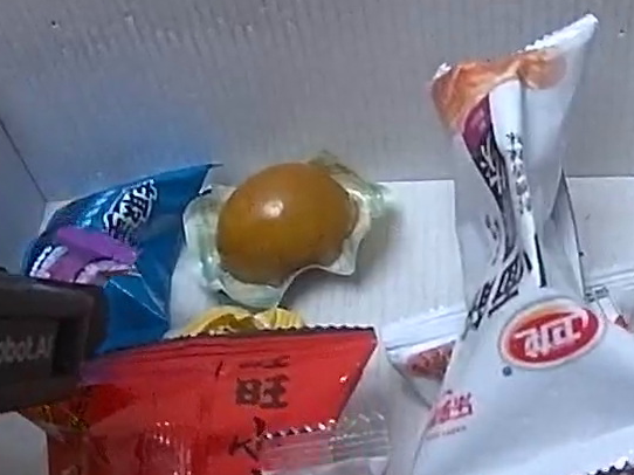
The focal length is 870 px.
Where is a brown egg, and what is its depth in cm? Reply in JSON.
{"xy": [288, 217], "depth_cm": 27.2}
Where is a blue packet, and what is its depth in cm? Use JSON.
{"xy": [119, 238], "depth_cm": 26.7}
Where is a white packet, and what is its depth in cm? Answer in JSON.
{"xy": [555, 396], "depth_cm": 17.3}
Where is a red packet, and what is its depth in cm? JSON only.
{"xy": [158, 443], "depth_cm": 19.5}
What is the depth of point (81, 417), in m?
0.20
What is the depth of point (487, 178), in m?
0.20
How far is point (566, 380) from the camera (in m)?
0.17
